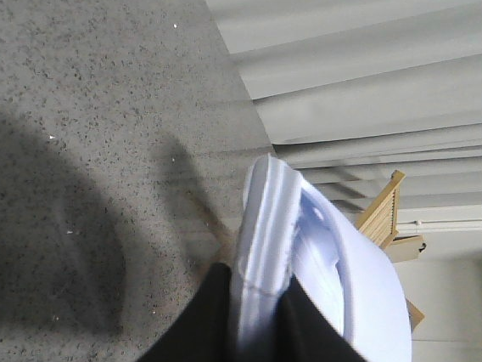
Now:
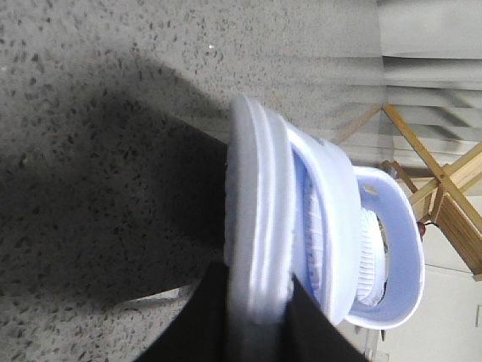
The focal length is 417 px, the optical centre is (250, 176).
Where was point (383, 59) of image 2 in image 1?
[274, 147]
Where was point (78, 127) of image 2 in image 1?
out of view
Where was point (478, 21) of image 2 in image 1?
[337, 108]
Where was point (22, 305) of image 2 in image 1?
out of view
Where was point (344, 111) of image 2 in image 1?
[231, 190]
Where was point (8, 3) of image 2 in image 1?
out of view
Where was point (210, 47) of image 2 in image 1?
[55, 137]
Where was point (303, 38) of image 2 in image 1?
[164, 130]
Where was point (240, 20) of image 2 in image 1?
[87, 117]
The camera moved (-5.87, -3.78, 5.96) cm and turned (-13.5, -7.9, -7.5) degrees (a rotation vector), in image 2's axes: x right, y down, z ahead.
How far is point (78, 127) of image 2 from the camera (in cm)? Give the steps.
Match in image 1: out of view, so can't triangulate
Depth by eye ≈ 13.5 cm
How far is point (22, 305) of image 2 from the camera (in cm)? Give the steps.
Match in image 1: out of view, so can't triangulate
Depth by eye ≈ 12.4 cm
